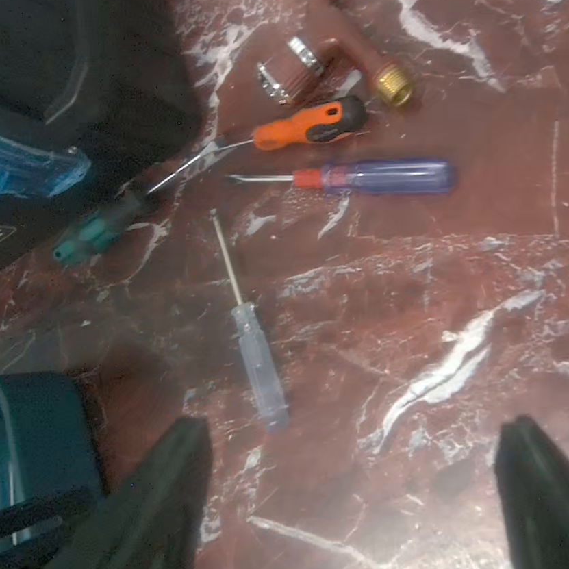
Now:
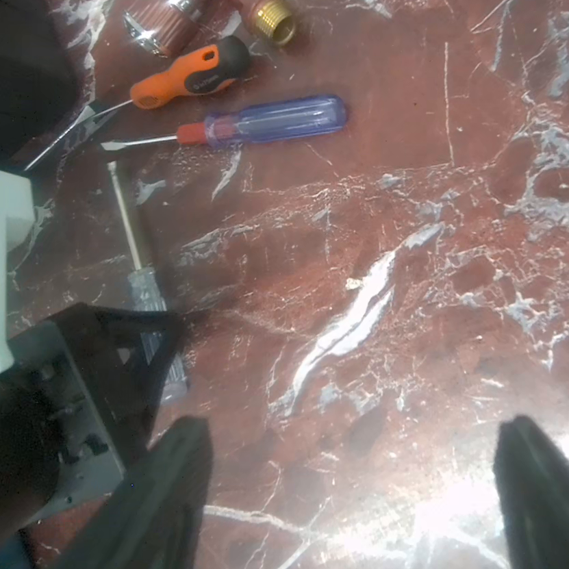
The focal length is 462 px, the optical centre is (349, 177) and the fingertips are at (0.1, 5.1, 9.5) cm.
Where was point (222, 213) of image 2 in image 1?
[326, 253]
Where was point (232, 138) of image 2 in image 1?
[344, 186]
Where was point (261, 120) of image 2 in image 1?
[375, 175]
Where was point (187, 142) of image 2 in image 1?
[302, 185]
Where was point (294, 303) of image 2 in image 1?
[390, 347]
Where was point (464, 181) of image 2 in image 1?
[567, 253]
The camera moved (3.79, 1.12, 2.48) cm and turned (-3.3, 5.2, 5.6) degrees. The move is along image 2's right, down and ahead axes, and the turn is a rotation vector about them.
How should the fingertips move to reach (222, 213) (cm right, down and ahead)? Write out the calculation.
Same point in image 1: (326, 253)
Lens distortion: small
Corrected for the turn = (326, 253) rotated by (3.3, -5.2, -5.6) degrees = (290, 230)
Parallax in x = 290 - 222 = 68 px
Pixels from centre = 290 - 349 = -59 px
Depth = (focal length · move right - pixels from centre · move ahead) / parallax = (462 · 3.79 - (-59) · 2.48) / 68 = (1750.98 - (-146.32)) / 68 = 1897.3 / 68 = 27.9 cm
Right of the camera = (x - centre x) · depth / focal length = (222 - 349) · 27.9 / 462 = -7.7 cm
Down from the camera = (y - centre y) · depth / focal length = (213 - 177) · 27.9 / 462 = 2.2 cm
From the fingertips = (right, down, depth) - fingertips = (-7.7, 2.2, 27.9) - (0.1, 5.1, 9.5) = (-7.8, -2.9, 18.4) cm
Is that point where the fingertips would close? no
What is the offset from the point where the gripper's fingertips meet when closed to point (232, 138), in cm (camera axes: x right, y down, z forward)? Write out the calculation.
Same point in image 1: (344, 186)
Lens distortion: small
Corrected for the turn = (344, 186) rotated by (3.3, -5.2, -5.6) degrees = (302, 162)
Parallax in x = 302 - 232 = 70 px
Pixels from centre = 302 - 349 = -47 px
Depth = (focal length · move right - pixels from centre · move ahead) / parallax = (462 · 3.79 - (-47) · 2.48) / 70 = (1750.98 - (-116.56)) / 70 = 1867.54 / 70 = 26.7 cm
Right of the camera ≈ -6.8 cm
Down from the camera ≈ -2.1 cm
From the fingertips = (right, down, depth) - fingertips = (-6.8, -2.1, 26.7) - (0.1, 5.1, 9.5) = (-6.9, -7.2, 17.2) cm
Is that point where the fingertips would close? no
